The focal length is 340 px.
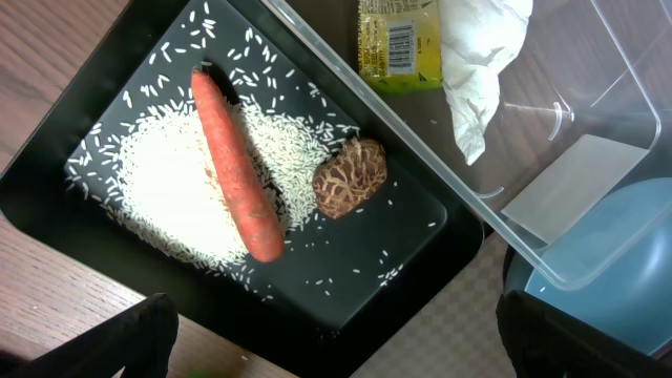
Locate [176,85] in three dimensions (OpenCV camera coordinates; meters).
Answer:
(-0.105, -0.067, 0.220)

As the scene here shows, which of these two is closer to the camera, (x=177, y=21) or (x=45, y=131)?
(x=45, y=131)

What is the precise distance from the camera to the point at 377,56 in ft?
0.70

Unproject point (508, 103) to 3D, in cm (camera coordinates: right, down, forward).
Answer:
(13.4, -6.8, 26.8)

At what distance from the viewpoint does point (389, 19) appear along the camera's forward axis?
0.20m

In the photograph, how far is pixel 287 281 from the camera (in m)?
0.28

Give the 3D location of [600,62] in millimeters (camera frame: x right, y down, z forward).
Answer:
(210, -102, 271)

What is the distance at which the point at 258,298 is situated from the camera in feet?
0.93

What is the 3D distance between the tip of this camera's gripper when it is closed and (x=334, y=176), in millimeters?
148

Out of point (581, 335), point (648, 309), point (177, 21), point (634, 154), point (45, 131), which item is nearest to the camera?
point (581, 335)

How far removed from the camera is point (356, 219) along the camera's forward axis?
27.6cm

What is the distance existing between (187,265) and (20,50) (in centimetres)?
17.0

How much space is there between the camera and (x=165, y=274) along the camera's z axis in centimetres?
25.0

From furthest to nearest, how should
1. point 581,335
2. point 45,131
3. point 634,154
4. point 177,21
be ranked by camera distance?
point 634,154 → point 177,21 → point 45,131 → point 581,335

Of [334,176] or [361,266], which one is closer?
[334,176]

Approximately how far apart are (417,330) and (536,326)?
0.27 m

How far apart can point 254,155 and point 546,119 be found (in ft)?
0.77

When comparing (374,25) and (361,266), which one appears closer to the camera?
(374,25)

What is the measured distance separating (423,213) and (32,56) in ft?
0.94

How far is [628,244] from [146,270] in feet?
1.06

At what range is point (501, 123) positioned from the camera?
272mm

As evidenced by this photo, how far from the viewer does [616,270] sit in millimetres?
344

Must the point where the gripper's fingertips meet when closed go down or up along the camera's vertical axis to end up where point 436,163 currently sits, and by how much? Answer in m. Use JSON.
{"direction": "up", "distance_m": 0.047}

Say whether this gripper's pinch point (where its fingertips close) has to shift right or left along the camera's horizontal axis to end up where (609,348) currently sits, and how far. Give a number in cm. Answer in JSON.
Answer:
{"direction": "right", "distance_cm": 5.1}

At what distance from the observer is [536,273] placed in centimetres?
32.4

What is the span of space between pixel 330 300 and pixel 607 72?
298 millimetres

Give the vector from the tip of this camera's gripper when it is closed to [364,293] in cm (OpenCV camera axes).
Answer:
(2.4, 5.9, 20.7)
